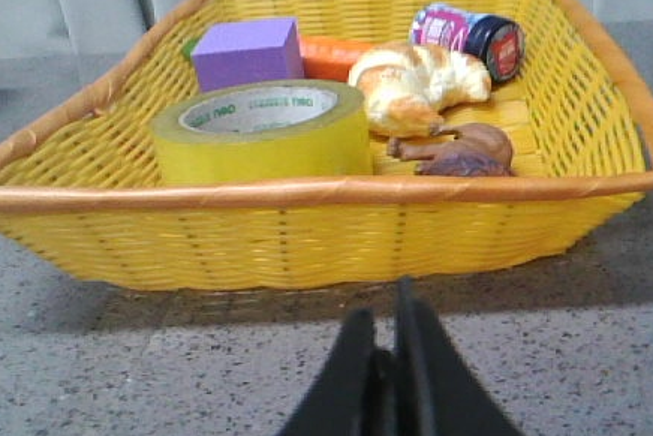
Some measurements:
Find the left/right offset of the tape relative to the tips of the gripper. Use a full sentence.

The left/right gap between the gripper fingers and the tape measures 4.0 cm left.

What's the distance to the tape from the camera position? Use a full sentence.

The distance between the lens and the tape is 34.8 cm.

